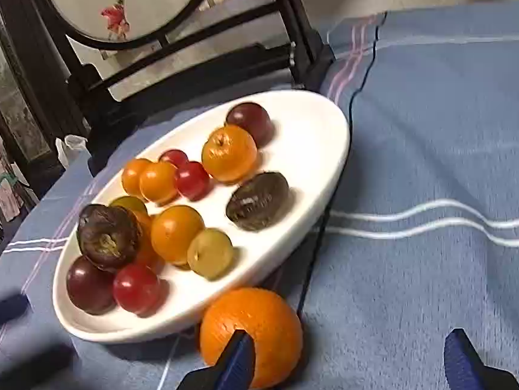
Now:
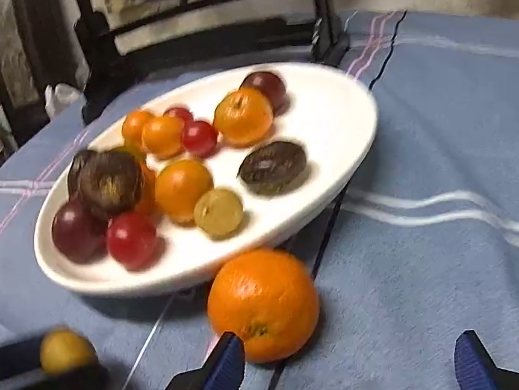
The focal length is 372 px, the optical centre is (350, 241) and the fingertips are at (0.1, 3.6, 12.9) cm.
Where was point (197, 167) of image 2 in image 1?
[189, 211]
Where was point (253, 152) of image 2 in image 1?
[238, 189]
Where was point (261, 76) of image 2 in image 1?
[241, 110]
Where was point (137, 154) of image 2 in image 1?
[134, 206]
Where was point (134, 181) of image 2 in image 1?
[131, 235]
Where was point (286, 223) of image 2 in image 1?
[268, 254]
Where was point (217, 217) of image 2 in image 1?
[209, 259]
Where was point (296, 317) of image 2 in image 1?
[276, 349]
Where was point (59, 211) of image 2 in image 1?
[71, 268]
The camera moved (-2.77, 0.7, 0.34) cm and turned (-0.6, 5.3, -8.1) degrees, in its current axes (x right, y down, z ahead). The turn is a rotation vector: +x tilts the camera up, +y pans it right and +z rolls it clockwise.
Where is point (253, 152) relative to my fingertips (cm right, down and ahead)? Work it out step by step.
Match in image 1: (238, 189)
Lens distortion: small
Without the rotation = (238, 189) rotated by (0.6, -5.3, 8.1) degrees = (208, 165)
Parallax in x = 208 - 253 = -45 px
Pixels from centre = 208 - 350 = -142 px
Depth = (focal length * move right - pixels from centre * move ahead) / parallax = (372 * (-2.77) - (-142) * 0.34) / (-45) = (-1030.44 - (-48.28)) / (-45) = -982.16 / (-45) = 21.8 cm
Right of the camera ~ -5.9 cm
Down from the camera ~ -5.4 cm
Offset = (right, down, depth) - fingertips = (-5.9, -5.4, 21.8) - (0.1, 3.6, 12.9) = (-6.0, -9.0, 8.9) cm
Is that point where the fingertips would close? no
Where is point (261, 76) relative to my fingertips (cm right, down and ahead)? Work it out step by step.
Match in image 1: (241, 110)
Lens distortion: significant, but it mostly cancels in the depth
Without the rotation = (241, 110) rotated by (0.6, -5.3, 8.1) degrees = (223, 85)
Parallax in x = 223 - 261 = -38 px
Pixels from centre = 223 - 350 = -127 px
Depth = (focal length * move right - pixels from centre * move ahead) / parallax = (372 * (-2.77) - (-127) * 0.34) / (-38) = (-1030.44 - (-43.18)) / (-38) = -987.26 / (-38) = 26.0 cm
Right of the camera ~ -6.9 cm
Down from the camera ~ -12.6 cm
Offset = (right, down, depth) - fingertips = (-6.9, -12.6, 26.0) - (0.1, 3.6, 12.9) = (-7.0, -16.2, 13.1) cm
Is that point where the fingertips would close? no
